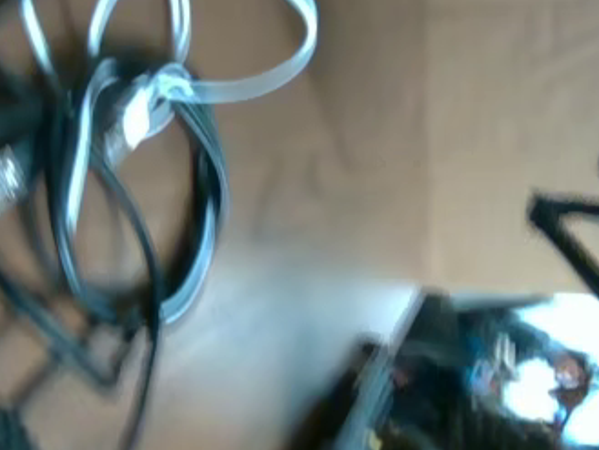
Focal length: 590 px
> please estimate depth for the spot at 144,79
That's 237 mm.
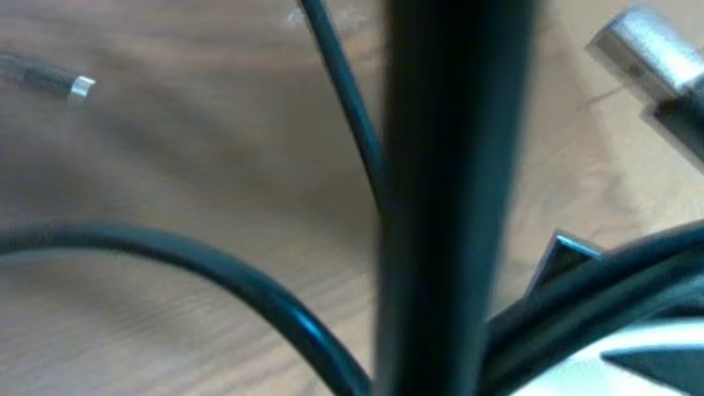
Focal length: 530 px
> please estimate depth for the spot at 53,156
That's 262 mm.
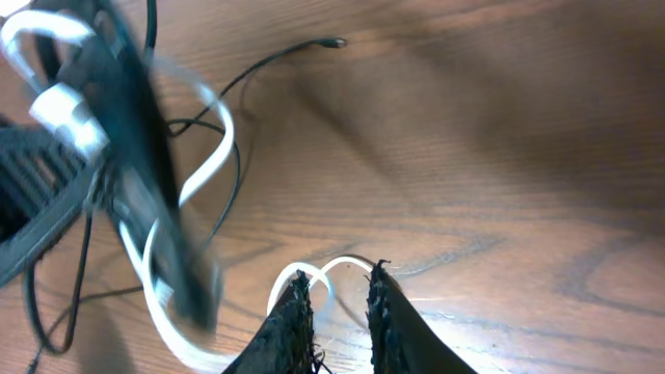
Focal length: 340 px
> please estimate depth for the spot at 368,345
That's 66 mm.
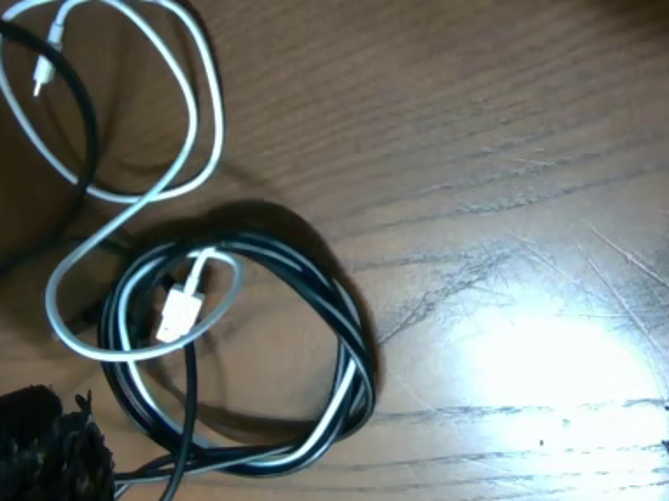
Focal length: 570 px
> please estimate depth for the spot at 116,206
That's 252 mm.
